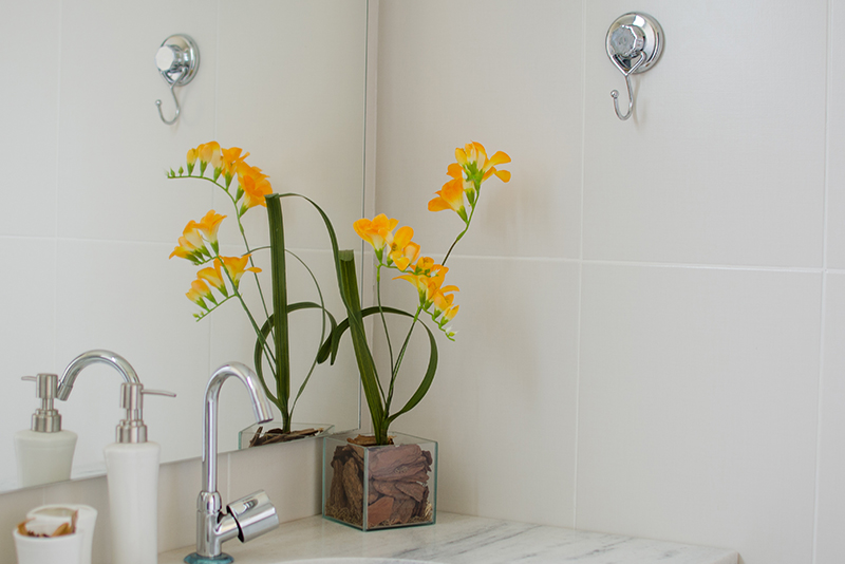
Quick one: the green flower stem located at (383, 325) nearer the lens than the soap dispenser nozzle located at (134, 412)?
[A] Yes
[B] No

B

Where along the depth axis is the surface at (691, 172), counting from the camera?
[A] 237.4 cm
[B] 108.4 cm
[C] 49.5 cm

B

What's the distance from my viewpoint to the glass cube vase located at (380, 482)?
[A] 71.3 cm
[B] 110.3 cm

B

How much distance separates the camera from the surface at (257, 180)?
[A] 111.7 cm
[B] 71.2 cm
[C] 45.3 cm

A

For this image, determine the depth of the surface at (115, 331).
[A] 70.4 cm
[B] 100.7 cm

B

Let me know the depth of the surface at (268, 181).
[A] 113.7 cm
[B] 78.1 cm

A

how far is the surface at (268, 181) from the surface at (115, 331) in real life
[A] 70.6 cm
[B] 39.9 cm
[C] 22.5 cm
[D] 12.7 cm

C

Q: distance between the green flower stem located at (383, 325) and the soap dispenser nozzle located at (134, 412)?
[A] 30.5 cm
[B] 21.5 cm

A

